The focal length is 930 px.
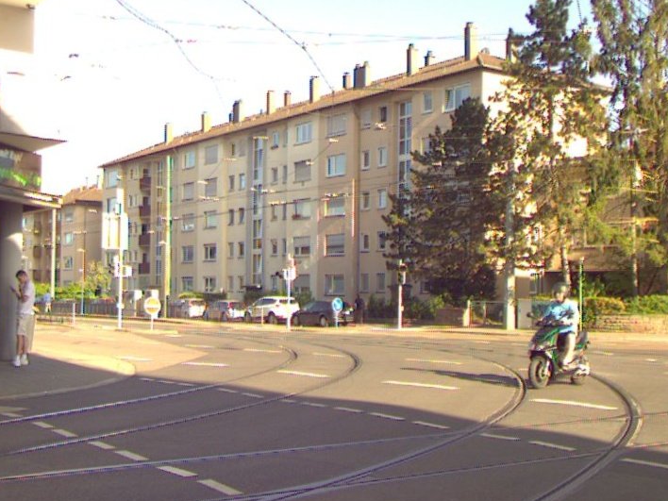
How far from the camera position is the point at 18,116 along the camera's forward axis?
1561cm

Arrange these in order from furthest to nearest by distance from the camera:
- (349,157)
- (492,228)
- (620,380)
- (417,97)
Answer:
1. (349,157)
2. (417,97)
3. (492,228)
4. (620,380)

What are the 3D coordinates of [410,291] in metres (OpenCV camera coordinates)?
(4.22, 2.25, 54.44)

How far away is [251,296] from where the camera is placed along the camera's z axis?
194ft

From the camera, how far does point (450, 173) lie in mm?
58804

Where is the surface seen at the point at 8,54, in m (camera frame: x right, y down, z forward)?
(-6.37, -3.71, 17.55)

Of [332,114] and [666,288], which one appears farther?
[332,114]

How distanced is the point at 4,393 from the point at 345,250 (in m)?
54.9

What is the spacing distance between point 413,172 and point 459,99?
15.4 ft

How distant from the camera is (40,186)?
1743 cm

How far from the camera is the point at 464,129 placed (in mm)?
53208

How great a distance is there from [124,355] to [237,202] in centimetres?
5967

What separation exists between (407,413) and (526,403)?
202 centimetres

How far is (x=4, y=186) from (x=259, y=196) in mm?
58684

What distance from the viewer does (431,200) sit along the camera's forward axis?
55456 mm

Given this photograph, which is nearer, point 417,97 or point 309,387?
point 309,387

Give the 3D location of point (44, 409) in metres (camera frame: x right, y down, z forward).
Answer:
(-3.18, 1.69, 9.87)

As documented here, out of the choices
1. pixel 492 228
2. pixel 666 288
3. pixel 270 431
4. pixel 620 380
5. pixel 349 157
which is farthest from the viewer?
pixel 349 157

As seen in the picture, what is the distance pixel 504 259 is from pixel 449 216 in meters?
8.59

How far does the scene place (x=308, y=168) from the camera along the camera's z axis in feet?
229

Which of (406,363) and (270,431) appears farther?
(406,363)

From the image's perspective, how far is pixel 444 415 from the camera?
10.4 meters

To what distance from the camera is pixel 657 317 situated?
43.5 m
